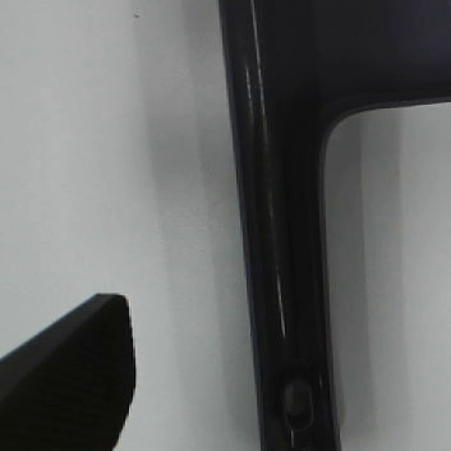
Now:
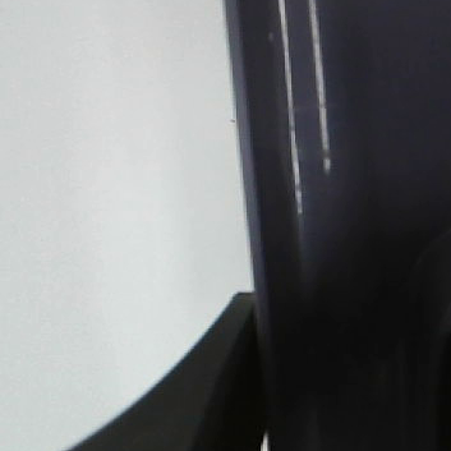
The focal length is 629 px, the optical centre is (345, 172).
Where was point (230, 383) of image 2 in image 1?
on the gripper
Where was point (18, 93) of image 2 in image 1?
out of view
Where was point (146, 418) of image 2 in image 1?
on the gripper
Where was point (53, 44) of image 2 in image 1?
out of view
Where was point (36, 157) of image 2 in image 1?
out of view
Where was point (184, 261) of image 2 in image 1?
[60, 146]
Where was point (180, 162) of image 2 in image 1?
[56, 46]
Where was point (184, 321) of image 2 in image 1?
[59, 206]
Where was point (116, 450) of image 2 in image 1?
on the gripper
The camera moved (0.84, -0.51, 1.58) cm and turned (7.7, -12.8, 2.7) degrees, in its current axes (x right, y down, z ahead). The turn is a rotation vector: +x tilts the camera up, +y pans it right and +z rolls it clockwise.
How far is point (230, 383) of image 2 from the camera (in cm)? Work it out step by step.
Match in image 1: it moves with the camera, so can't triangulate
Depth by eye: about 8.8 cm
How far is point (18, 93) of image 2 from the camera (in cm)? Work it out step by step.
Match in image 1: out of view, so can't triangulate
Depth by eye: about 21.4 cm
